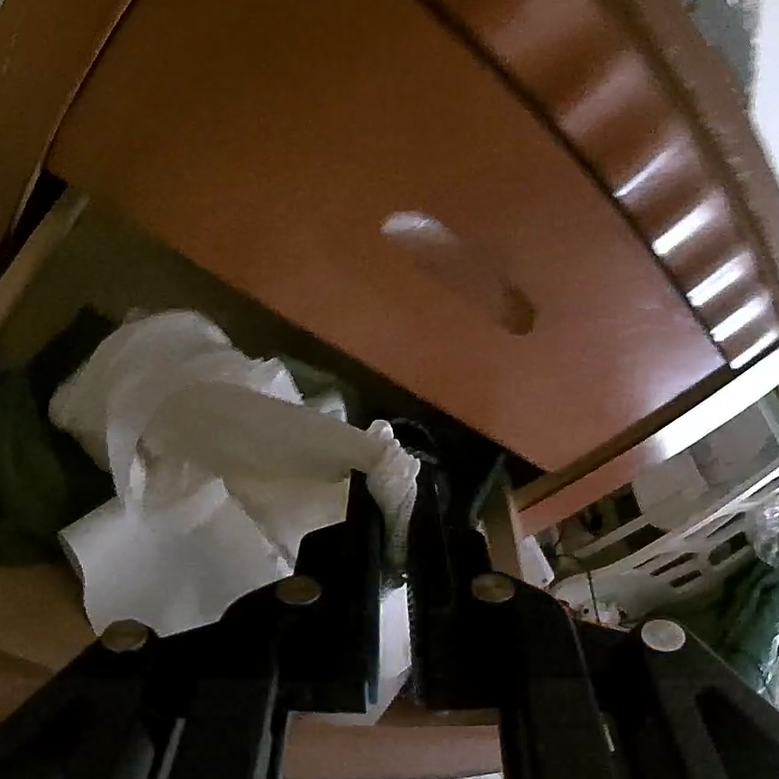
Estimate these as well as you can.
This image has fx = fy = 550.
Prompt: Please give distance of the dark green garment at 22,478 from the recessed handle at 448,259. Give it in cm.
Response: ~20.9 centimeters

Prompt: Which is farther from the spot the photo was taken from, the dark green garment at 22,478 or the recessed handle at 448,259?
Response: Farther: the recessed handle

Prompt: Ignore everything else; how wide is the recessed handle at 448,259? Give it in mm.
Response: Best guess: 26 millimeters.

